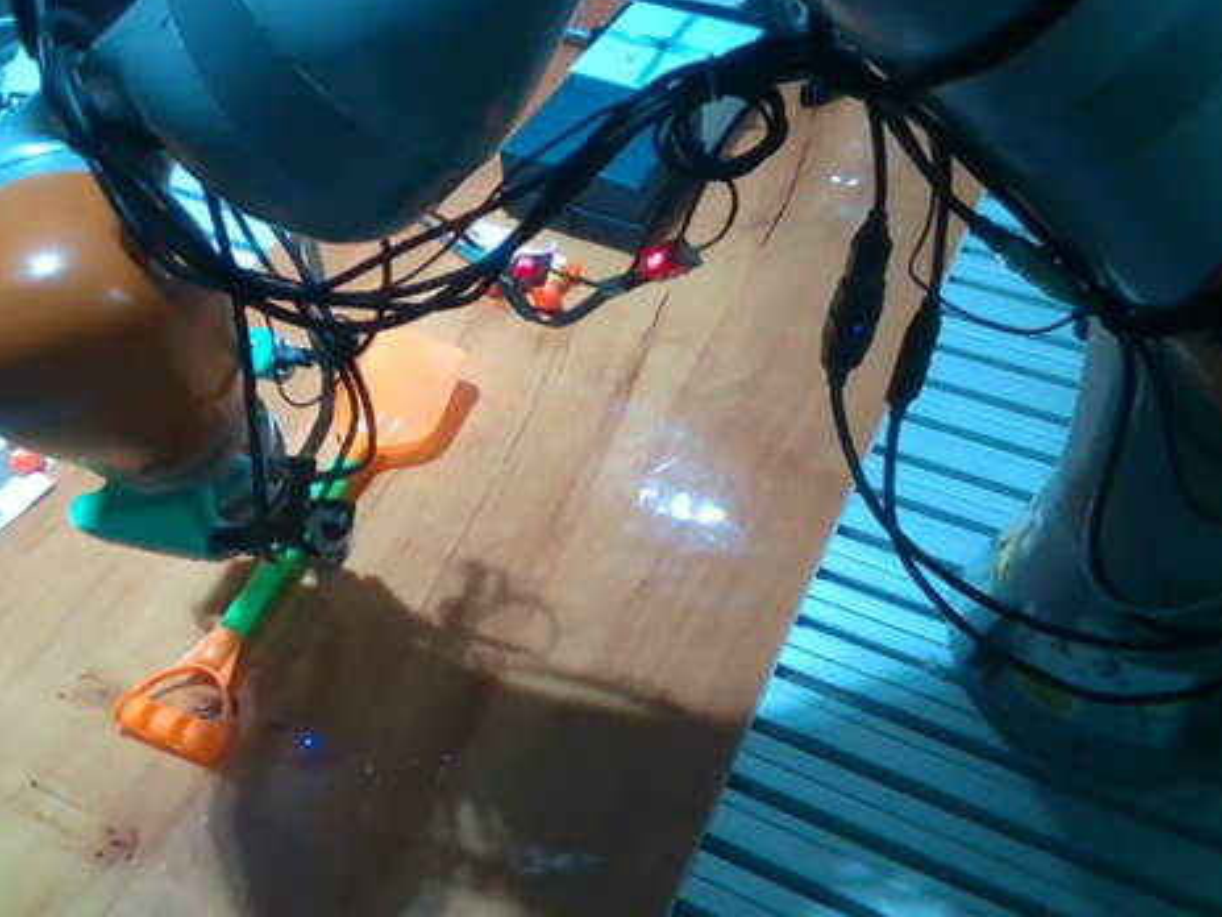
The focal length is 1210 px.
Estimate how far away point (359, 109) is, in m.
0.422
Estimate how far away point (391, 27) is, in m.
0.407
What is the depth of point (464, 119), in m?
0.440
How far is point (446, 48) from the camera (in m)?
0.416
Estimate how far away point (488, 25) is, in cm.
42.3
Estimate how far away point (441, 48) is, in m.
0.415
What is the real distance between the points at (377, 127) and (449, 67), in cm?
3.3
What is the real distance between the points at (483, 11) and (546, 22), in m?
0.034
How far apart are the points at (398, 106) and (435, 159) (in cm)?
3.1
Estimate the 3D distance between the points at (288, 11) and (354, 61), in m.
0.027
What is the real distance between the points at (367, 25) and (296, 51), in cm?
2.7
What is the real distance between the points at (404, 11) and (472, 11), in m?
0.025
